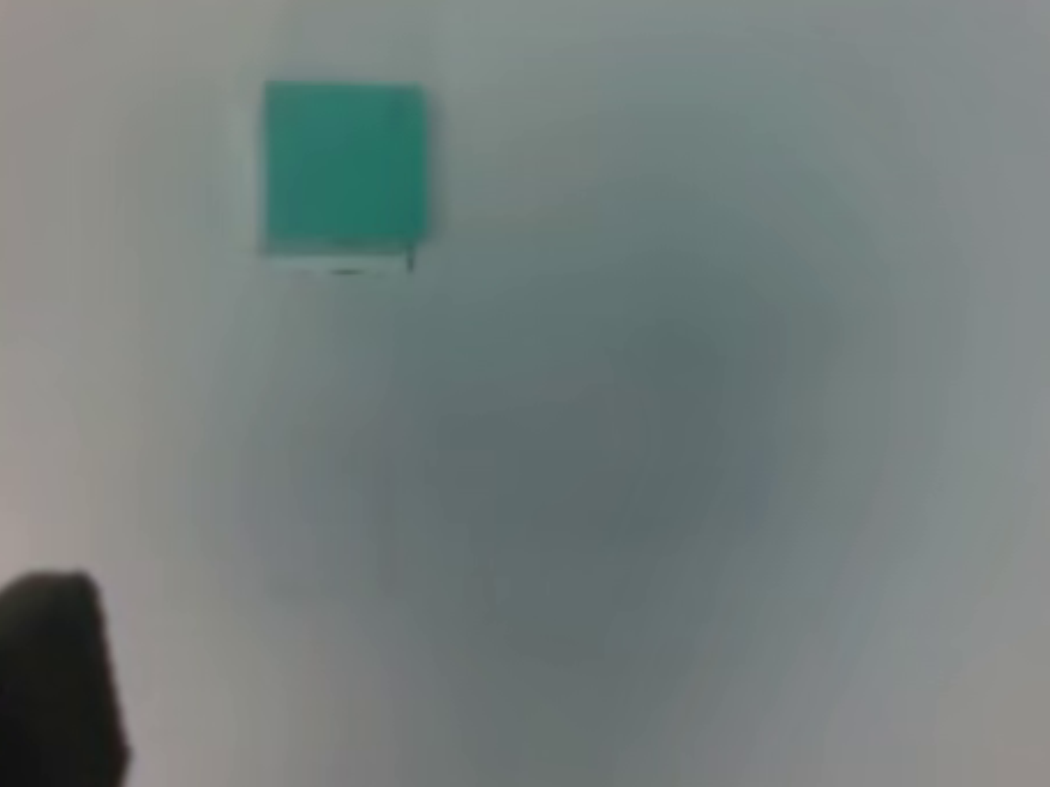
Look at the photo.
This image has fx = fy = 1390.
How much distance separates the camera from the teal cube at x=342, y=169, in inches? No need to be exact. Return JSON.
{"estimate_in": 14}
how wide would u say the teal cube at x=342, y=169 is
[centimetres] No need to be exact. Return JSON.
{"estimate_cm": 4}
